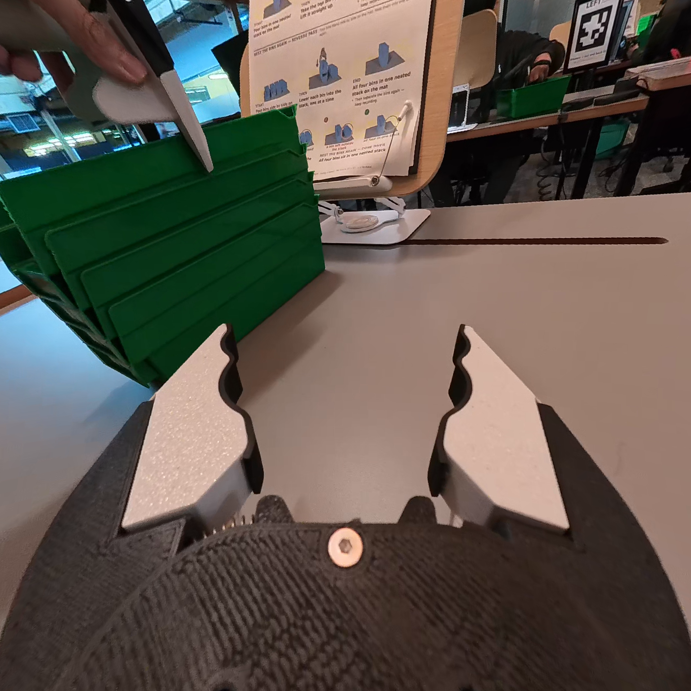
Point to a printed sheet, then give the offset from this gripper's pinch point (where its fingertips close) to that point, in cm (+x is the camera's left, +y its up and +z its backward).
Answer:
(336, 82), offset (1.2, 33.9, -23.7)

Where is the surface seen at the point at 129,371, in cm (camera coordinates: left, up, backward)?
(21.3, -2.6, -28.6)

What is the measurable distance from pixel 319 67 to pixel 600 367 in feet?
1.610

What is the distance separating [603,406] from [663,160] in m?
3.841

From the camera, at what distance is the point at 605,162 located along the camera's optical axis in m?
2.721

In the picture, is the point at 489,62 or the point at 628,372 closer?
the point at 628,372

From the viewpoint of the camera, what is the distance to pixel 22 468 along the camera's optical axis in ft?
0.810

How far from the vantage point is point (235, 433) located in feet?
0.244

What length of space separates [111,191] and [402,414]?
0.863ft

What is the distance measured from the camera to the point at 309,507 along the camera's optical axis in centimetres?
17.7

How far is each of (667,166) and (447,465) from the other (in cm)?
369.4

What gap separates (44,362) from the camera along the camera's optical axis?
38.7cm

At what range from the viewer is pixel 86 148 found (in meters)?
4.848

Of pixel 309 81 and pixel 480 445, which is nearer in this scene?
pixel 480 445

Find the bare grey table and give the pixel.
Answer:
(486, 336)

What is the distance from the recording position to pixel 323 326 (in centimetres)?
32.6

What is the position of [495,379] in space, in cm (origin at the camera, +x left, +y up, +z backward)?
(-4.8, -1.1, -9.3)

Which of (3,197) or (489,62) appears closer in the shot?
(3,197)

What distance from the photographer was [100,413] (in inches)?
11.13
